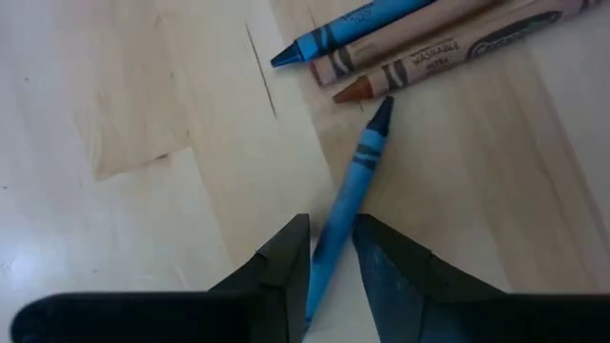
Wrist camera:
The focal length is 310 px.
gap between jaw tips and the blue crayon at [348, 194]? 2.3 cm.
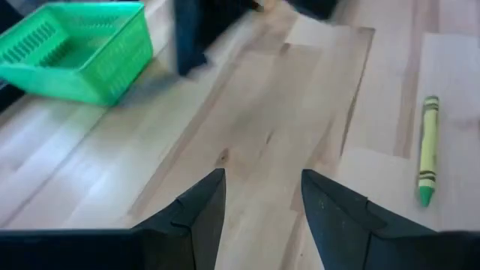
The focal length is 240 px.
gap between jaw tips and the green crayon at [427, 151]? 13.1 cm.
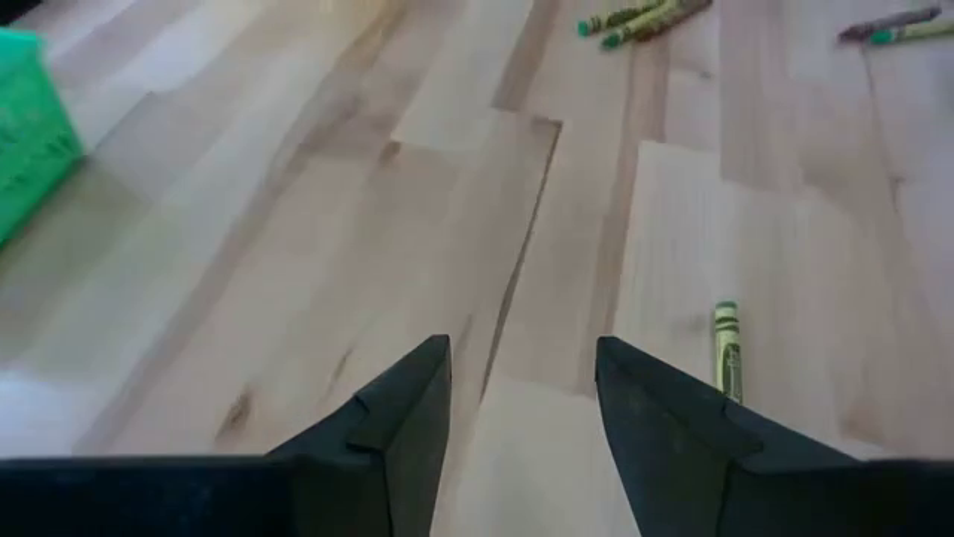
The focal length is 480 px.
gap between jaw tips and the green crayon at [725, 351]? 11.8 cm.
